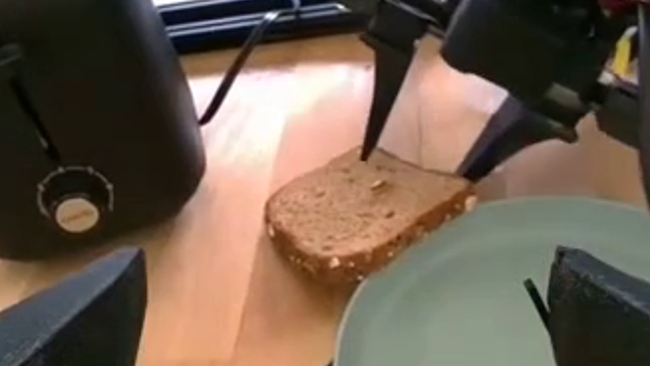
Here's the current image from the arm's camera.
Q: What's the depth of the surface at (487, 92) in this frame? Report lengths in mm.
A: 440 mm
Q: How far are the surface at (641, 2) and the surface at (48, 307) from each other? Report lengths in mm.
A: 254 mm
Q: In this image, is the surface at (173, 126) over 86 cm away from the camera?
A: no
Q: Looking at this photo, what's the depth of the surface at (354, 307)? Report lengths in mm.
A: 305 mm
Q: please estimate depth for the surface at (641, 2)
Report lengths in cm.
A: 25.8 cm
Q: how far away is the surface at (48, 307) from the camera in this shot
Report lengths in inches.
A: 3.1 in
